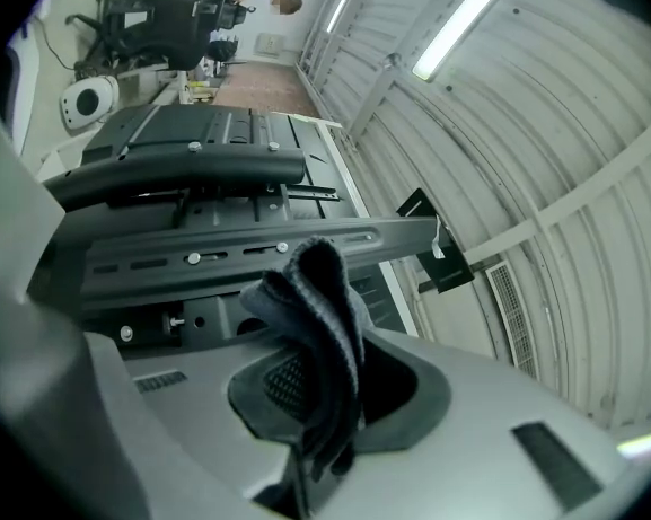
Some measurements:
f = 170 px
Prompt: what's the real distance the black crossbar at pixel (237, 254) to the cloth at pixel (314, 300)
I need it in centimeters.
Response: Looks like 12.4 cm.

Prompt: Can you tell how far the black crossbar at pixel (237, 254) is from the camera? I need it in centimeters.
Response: Close to 16.3 cm.

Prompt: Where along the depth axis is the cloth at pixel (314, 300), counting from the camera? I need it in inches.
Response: It's roughly 2.9 in from the lens.

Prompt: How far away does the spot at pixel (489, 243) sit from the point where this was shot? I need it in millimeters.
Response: Somewhere near 825 mm.

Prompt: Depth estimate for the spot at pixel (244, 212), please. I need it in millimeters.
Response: 188 mm from the camera.

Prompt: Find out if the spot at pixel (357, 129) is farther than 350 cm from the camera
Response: no

